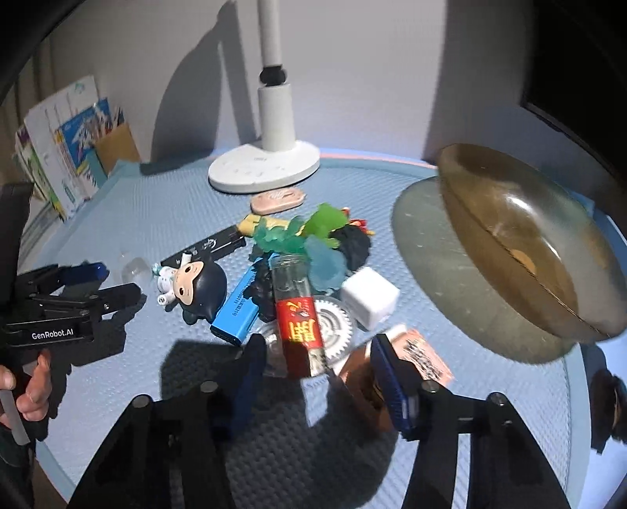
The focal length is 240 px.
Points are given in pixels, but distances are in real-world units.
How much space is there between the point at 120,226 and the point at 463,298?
0.410 m

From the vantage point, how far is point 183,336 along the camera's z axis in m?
0.158

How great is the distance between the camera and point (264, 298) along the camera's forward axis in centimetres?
15.4

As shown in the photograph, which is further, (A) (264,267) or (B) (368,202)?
(B) (368,202)

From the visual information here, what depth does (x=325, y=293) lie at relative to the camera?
16.3cm

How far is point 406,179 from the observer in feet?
0.931

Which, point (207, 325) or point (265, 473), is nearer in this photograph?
point (265, 473)

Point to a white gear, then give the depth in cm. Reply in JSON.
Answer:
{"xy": [333, 325], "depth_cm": 14.8}

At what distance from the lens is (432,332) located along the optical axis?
15.7 cm

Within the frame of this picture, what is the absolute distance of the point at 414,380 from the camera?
7.8cm

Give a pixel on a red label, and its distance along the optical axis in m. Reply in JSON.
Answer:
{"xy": [299, 317], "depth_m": 0.134}

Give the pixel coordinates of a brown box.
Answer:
(118, 145)

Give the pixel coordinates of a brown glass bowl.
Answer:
(521, 250)

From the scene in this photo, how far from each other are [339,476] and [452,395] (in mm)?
85

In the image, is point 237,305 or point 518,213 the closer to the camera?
point 237,305

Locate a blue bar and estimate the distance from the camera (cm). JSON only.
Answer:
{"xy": [237, 309], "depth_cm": 15.9}

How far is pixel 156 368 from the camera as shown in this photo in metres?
0.140

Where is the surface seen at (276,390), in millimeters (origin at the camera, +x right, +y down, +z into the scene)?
(-25, 71, 136)

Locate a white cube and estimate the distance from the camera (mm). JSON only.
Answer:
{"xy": [370, 297], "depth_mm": 144}

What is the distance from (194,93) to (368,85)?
1.006ft

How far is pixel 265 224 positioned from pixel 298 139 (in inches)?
10.79

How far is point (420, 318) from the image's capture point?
165 millimetres

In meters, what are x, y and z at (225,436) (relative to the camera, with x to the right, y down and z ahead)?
(-0.029, 0.051, 0.061)
